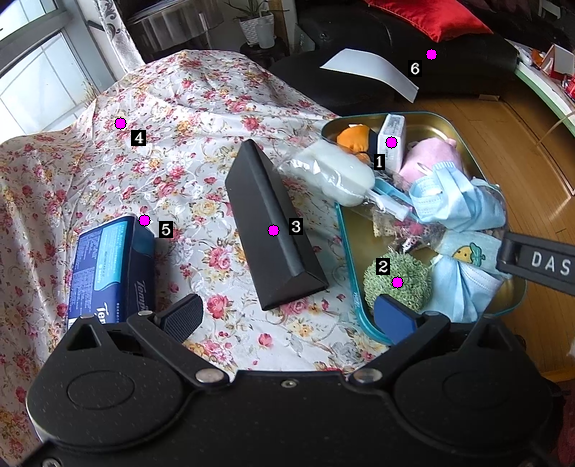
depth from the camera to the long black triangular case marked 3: 21 cm
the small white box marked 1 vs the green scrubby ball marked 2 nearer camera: The green scrubby ball
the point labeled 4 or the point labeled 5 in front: The point labeled 5
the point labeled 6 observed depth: 70 cm
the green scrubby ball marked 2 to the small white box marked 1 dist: 16 cm
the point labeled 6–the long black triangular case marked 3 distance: 96 cm
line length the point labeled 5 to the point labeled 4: 31 cm
